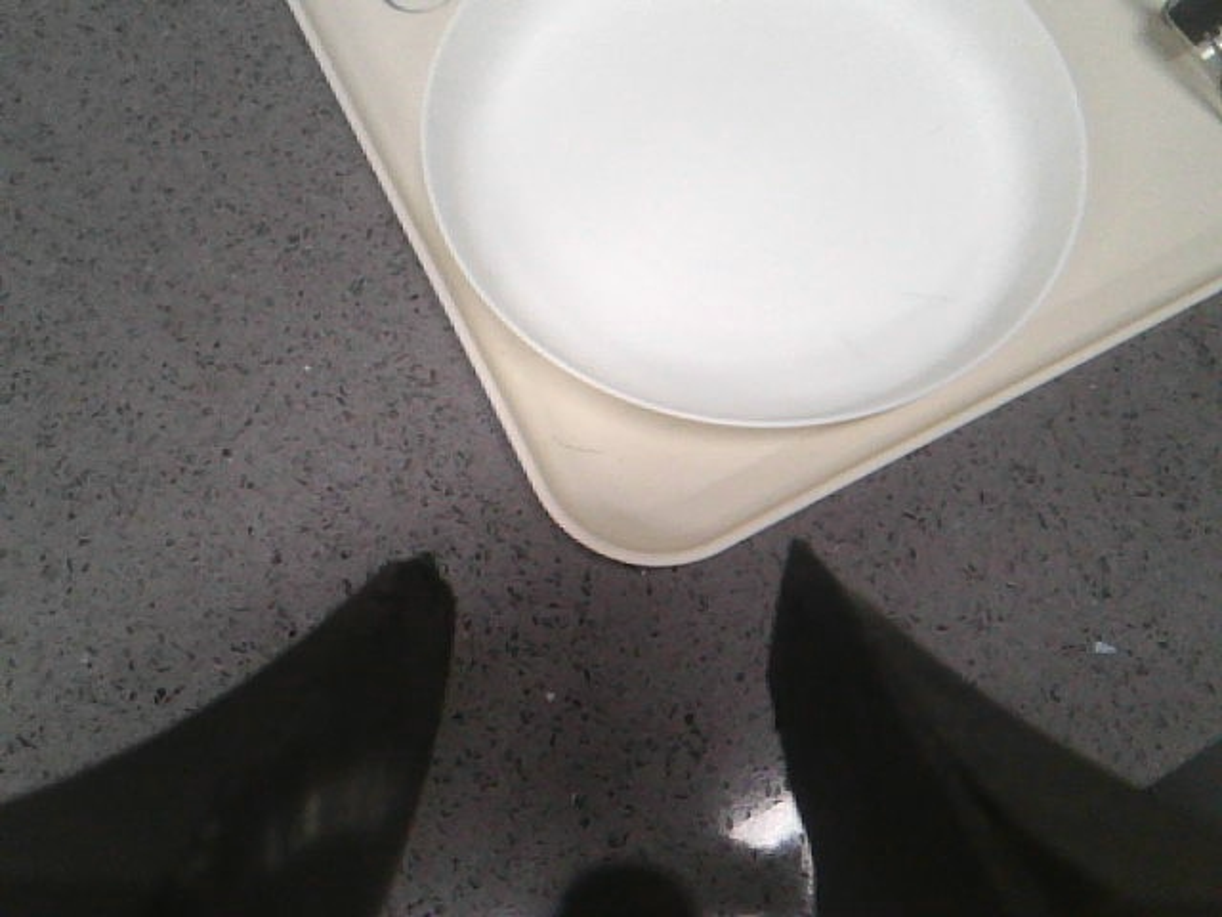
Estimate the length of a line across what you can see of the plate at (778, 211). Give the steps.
Actual span ≈ 17.6 cm
Edge pixels: (436, 213), (1081, 213)
Span in the image = 1081 − 436 = 645 px
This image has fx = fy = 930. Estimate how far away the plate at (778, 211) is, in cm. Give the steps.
Depth = focal length × actual span / span in the image = 930 × 17.6 / 645 = 25.4 cm
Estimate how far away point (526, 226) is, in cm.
27.3
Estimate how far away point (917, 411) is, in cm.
25.0
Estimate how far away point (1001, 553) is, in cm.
23.9
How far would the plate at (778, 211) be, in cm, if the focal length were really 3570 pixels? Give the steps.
Depth = focal length × actual span / span in the image = 3570 × 17.6 / 645 = 97.4 cm
